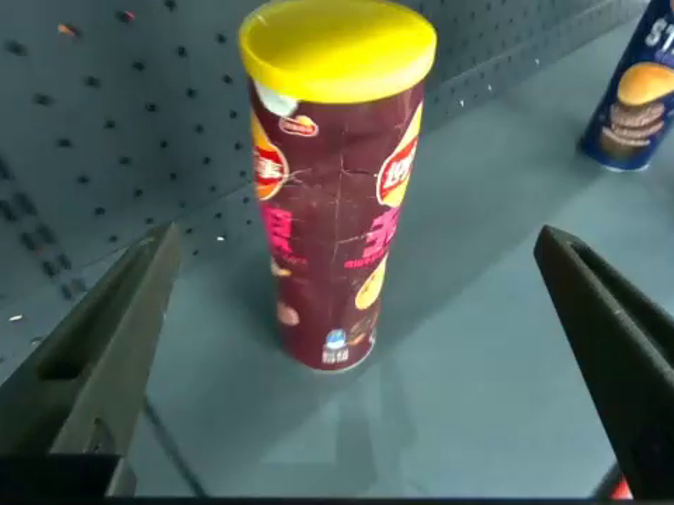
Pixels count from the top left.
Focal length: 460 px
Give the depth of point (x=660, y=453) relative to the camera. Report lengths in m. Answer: around 0.079 m
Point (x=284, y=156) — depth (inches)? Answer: around 7.2 in
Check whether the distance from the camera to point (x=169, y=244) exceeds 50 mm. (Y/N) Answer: Y
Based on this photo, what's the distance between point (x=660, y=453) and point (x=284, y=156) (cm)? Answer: around 14.7 cm
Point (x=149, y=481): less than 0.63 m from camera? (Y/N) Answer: Y
